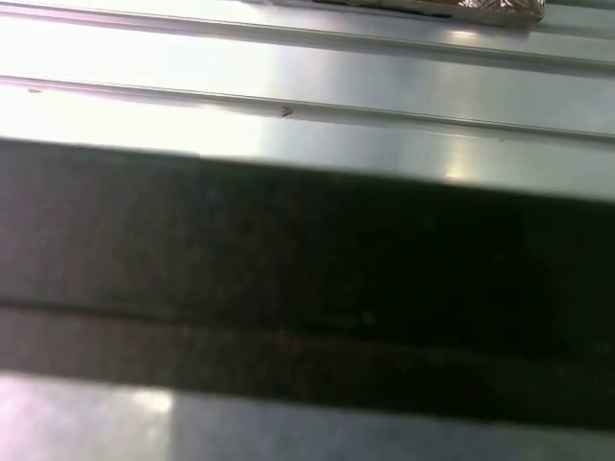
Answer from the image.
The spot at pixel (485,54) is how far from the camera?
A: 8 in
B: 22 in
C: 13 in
A
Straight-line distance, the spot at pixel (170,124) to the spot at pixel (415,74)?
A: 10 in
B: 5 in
B
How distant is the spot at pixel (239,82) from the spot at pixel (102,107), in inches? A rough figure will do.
3 in
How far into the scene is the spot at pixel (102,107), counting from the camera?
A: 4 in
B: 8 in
B
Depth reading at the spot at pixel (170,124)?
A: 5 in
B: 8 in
B
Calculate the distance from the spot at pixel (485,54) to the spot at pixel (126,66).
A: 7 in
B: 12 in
A
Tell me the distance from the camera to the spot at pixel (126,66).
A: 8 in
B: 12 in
A
